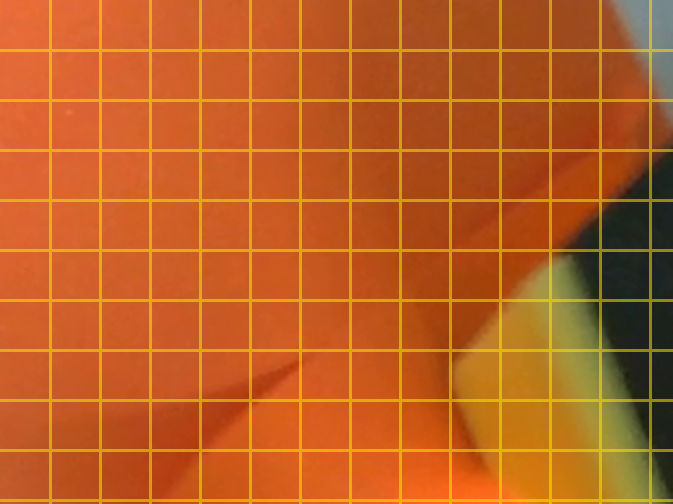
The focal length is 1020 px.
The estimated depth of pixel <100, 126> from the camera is 0.113 metres.
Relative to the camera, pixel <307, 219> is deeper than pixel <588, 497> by 0.027 metres.
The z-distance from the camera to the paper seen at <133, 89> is 0.114 metres.
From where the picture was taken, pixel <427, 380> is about 0.118 metres away.
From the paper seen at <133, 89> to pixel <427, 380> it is 0.047 metres.
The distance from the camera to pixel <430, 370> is 0.118 metres.
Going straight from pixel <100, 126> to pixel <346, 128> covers 0.028 metres.
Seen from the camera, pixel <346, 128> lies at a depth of 0.121 metres.
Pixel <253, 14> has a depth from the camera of 0.119 metres.
